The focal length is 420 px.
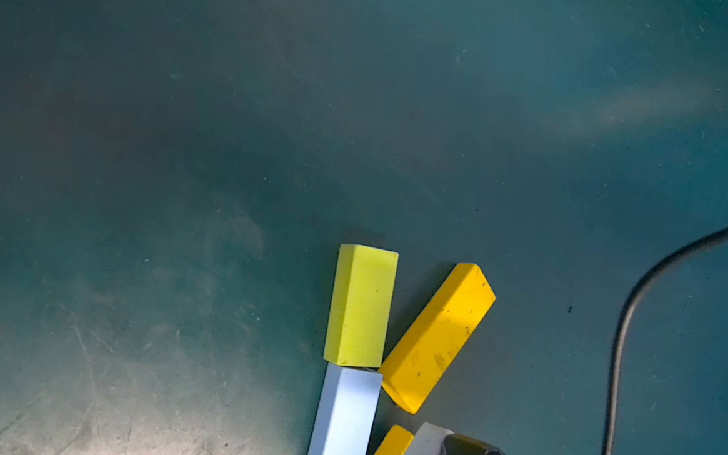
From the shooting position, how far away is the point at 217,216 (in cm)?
18.4

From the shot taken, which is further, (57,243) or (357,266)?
(357,266)

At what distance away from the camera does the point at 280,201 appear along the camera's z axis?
20.4 cm

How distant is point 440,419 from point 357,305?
114mm

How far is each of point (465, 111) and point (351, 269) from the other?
0.122 metres

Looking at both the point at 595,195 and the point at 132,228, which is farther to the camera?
the point at 595,195

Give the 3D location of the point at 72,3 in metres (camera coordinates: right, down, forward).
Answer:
(-0.111, -0.081, 0.147)

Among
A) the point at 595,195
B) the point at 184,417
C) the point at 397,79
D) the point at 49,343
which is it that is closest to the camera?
the point at 49,343

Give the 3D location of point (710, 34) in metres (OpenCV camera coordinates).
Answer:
(0.278, -0.148, 0.445)

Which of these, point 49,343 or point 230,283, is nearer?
point 49,343

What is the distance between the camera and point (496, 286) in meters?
0.304

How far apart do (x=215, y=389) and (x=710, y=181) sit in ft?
1.577

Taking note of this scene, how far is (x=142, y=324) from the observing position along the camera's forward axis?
16.5 cm

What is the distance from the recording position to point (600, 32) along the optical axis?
35.1 centimetres

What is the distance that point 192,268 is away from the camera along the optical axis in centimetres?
17.8

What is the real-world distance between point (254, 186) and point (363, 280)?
72 mm

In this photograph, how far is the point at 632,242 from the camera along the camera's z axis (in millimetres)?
398

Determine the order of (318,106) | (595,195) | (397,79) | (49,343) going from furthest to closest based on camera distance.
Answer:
(595,195) > (397,79) > (318,106) > (49,343)

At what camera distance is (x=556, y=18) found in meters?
0.322

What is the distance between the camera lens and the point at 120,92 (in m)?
0.158

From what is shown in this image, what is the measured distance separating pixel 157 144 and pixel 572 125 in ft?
0.940

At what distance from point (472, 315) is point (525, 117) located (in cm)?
12.7

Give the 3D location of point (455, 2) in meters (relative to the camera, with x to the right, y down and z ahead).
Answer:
(0.047, -0.118, 0.267)
